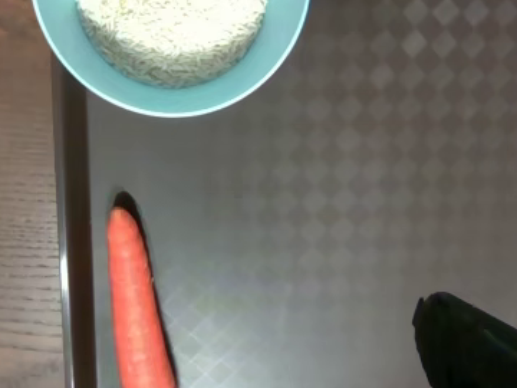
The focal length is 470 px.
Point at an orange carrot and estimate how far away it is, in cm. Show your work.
Position in the image: (144, 362)
Opposite edges: (113, 316), (156, 307)
Apparent size = √((156 − 113)² + (316 − 307)²) = 44 px
Real size ≈ 2.4 cm
Distance = focal length × real size / apparent size = 470 × 2.4 / 44 = 25.6 cm
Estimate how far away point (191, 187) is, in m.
0.261
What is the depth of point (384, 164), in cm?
26.8
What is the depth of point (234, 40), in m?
0.236
